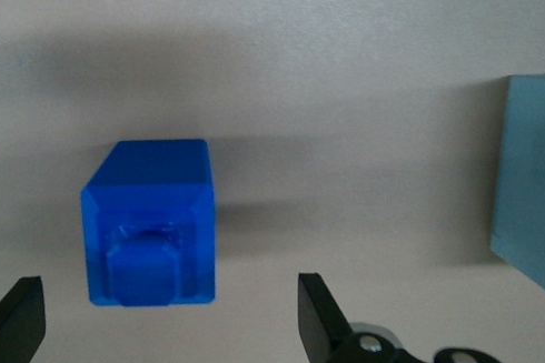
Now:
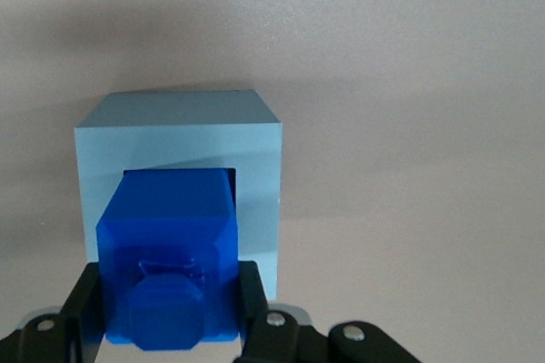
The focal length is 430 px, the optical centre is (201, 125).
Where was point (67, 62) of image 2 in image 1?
[481, 34]
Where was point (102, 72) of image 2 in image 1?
[523, 49]
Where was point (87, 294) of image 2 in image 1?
on the gripper
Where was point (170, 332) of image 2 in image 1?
moved
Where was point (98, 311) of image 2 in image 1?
on the gripper
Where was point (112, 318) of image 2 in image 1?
on the gripper
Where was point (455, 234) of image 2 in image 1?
out of view
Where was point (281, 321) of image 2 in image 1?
on the gripper
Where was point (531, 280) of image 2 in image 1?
out of view
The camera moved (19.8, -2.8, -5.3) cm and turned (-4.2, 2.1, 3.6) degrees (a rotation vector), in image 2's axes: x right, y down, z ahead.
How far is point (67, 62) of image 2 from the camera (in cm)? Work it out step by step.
Match in image 1: (481, 34)
Lens distortion: small
Without the rotation = (481, 34) rotated by (4.2, -2.1, -3.6) degrees = (457, -14)
Disparity in x = 457 - 67 = 390 px
Pixels from centre = 457 - 201 = 256 px
Depth = (focal length · move right - pixels from centre · move ahead) / disparity = (430 · 19.8 - 256 · (-5.3)) / 390 = (8514 - (-1356.8)) / 390 = 9870.8 / 390 = 25.3 cm
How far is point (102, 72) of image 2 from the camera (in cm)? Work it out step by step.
Match in image 1: (523, 49)
Lens distortion: small
Without the rotation = (523, 49) rotated by (4.2, -2.1, -3.6) degrees = (498, -1)
Disparity in x = 498 - 102 = 396 px
Pixels from centre = 498 - 201 = 297 px
Depth = (focal length · move right - pixels from centre · move ahead) / disparity = (430 · 19.8 - 297 · (-5.3)) / 396 = (8514 - (-1574.1)) / 396 = 10088.1 / 396 = 25.5 cm
